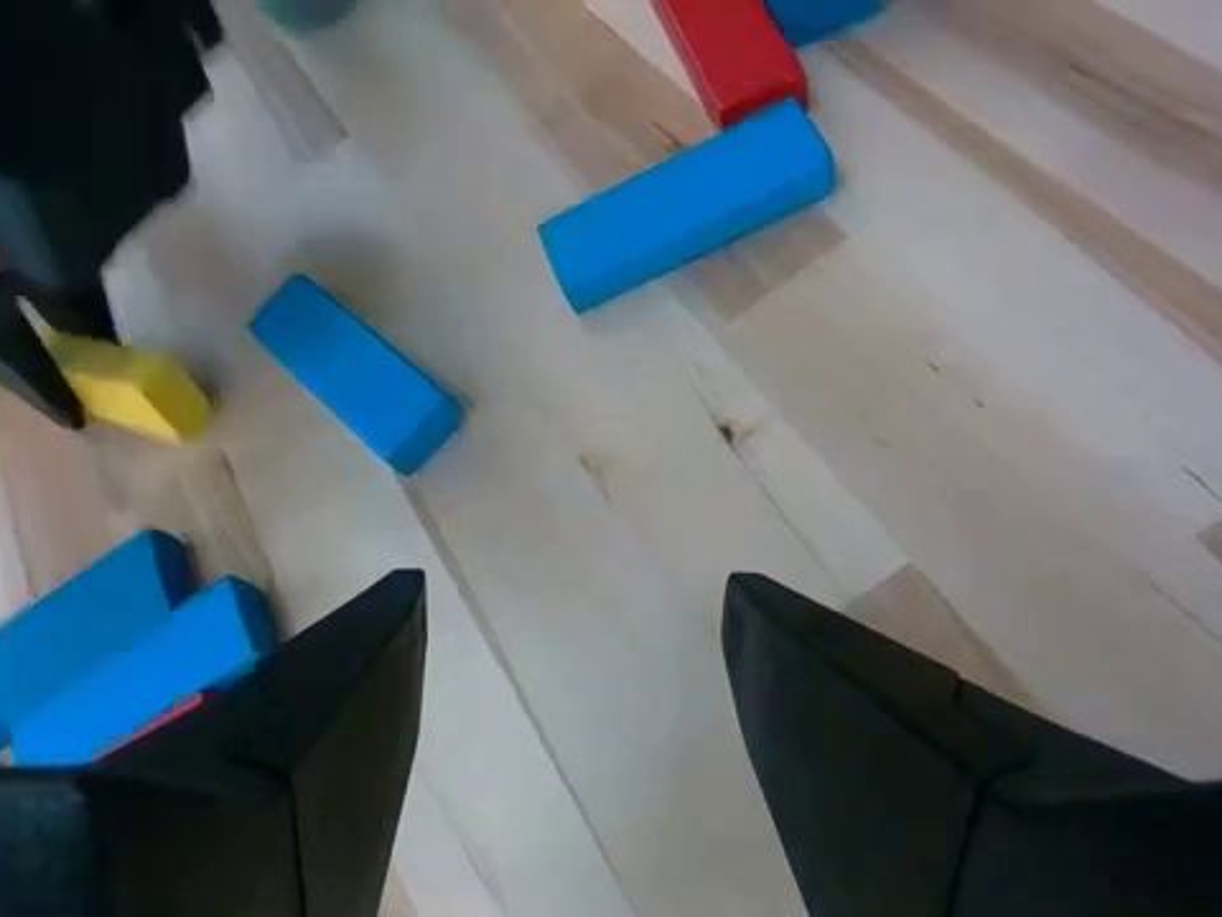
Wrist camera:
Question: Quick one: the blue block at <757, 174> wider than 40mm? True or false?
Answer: False.

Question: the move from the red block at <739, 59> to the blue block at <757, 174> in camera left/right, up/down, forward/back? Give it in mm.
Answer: Right: 0mm; down: 37mm; back: 15mm.

